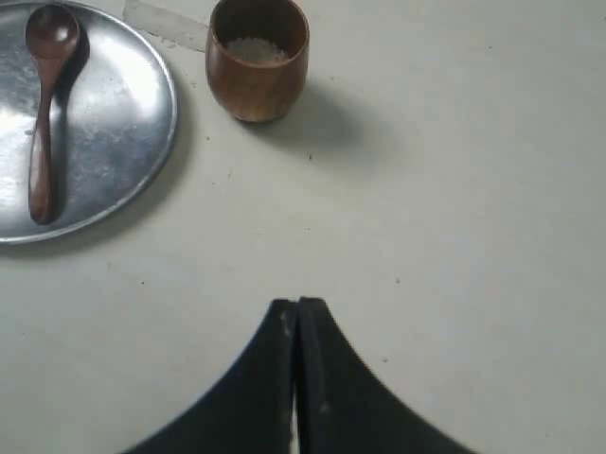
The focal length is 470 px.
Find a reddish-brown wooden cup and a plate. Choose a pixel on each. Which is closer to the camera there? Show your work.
Reddish-brown wooden cup: at (258, 94), depth ≈ 32.0 cm
Plate: at (115, 103), depth ≈ 35.6 cm
Comparison: 32.0 < 35.6
Closer: reddish-brown wooden cup
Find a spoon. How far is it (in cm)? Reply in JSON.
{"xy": [53, 28], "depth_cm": 36.7}
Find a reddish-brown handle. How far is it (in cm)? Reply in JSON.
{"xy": [41, 165], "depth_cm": 32.3}
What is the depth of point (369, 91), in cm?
40.5
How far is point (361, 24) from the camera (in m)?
0.434
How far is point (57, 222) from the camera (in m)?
0.310
